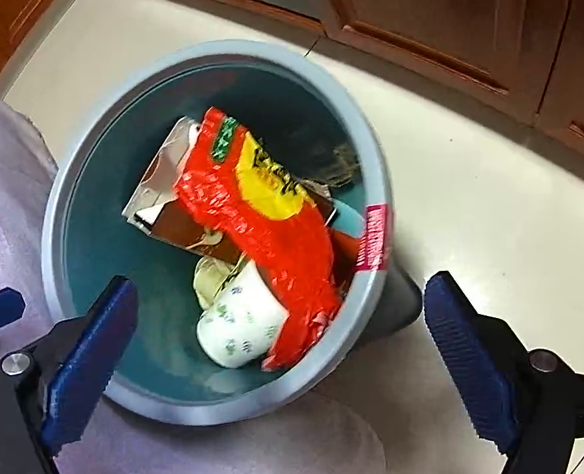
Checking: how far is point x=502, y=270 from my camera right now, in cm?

52.9

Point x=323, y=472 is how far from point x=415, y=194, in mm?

456

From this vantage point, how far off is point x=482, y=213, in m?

0.554

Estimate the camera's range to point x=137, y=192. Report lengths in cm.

30.4

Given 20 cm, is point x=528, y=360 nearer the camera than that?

yep

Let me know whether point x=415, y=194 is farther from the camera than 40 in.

nope

